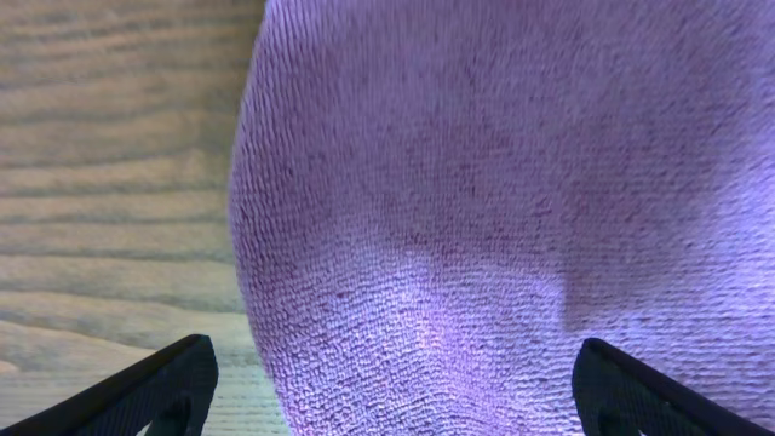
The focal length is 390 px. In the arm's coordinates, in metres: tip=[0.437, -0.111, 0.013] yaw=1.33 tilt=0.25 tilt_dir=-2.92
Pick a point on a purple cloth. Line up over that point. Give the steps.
Purple cloth: pixel (504, 173)
Spot straight below the gripper: (392, 329)
Error right in the picture ≈ 0.027 m
Error up in the picture ≈ 0.044 m
Picture right, in the arm's axes = (cos(yaw), sin(yaw)) = (cos(1.33), sin(1.33)) = (0.238, 0.971)
Picture up, in the arm's axes = (-sin(yaw), cos(yaw)) = (-0.971, 0.238)
Move = error right × picture right + error up × picture up = 0.027 × (0.238, 0.971) + 0.044 × (-0.971, 0.238) = (-0.036, 0.037) m
New position = tip + move = (0.437, -0.111) + (-0.036, 0.037) = (0.401, -0.074) m
Length of the move = √((-0.036)² + 0.037²) = 0.052 m
Lined up to begin with (within 0.02 m)? 0.052 ≥ 0.02, so no
